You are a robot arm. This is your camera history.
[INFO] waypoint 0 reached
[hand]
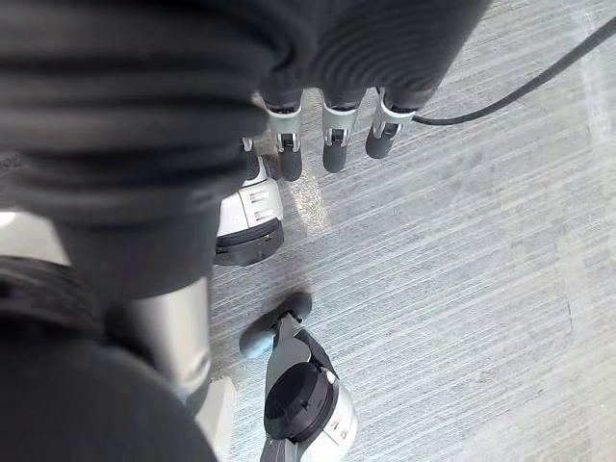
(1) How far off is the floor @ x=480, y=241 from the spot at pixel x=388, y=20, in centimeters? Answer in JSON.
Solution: {"result_cm": 74.2}
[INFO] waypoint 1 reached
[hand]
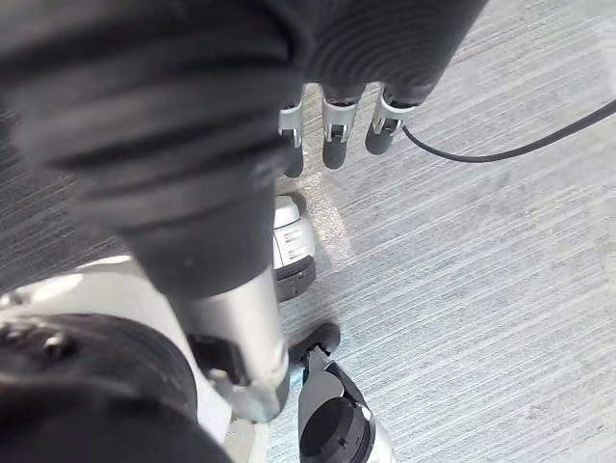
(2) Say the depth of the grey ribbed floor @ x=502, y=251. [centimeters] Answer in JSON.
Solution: {"result_cm": 64.2}
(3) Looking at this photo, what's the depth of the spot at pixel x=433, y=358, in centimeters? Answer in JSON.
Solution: {"result_cm": 66.5}
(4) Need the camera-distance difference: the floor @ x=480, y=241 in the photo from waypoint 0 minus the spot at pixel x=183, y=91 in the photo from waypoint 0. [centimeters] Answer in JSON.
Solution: {"result_cm": 61.8}
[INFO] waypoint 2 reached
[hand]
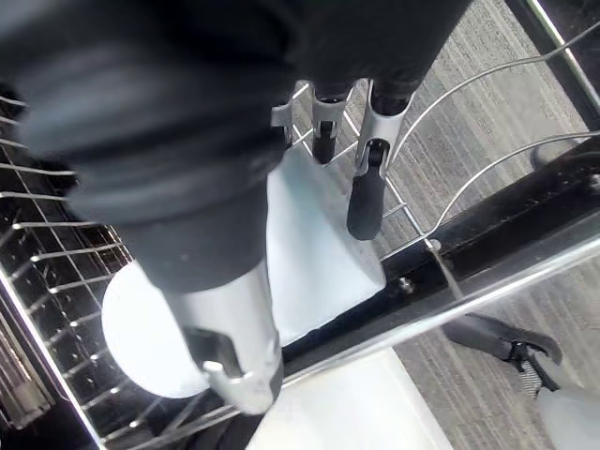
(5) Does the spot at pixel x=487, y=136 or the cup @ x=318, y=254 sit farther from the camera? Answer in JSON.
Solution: {"result": "spot at pixel x=487, y=136"}
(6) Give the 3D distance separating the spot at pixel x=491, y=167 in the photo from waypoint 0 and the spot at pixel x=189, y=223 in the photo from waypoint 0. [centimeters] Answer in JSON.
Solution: {"result_cm": 74.6}
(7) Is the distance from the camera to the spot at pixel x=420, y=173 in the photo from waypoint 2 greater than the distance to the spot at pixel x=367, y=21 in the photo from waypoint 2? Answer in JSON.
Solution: {"result": true}
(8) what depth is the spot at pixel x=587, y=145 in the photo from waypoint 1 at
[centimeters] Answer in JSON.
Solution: {"result_cm": 62.4}
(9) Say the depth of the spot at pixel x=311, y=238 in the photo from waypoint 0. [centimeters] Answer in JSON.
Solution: {"result_cm": 62.8}
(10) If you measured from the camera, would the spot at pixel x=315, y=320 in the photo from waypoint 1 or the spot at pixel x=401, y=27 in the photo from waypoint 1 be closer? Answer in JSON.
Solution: {"result": "spot at pixel x=401, y=27 in the photo from waypoint 1"}
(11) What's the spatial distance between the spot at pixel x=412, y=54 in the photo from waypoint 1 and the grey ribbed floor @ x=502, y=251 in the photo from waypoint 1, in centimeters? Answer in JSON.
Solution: {"result_cm": 70.5}
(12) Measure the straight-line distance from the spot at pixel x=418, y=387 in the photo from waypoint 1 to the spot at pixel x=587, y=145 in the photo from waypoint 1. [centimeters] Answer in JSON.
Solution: {"result_cm": 64.8}
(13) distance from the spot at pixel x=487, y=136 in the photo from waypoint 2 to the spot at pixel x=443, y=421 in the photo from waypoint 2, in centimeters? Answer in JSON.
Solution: {"result_cm": 69.1}
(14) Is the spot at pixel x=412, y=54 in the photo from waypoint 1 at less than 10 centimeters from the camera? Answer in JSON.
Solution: {"result": true}
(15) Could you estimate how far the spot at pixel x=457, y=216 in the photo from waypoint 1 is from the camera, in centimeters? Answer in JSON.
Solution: {"result_cm": 63.0}
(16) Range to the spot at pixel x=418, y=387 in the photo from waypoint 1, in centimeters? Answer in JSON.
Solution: {"result_cm": 67.2}
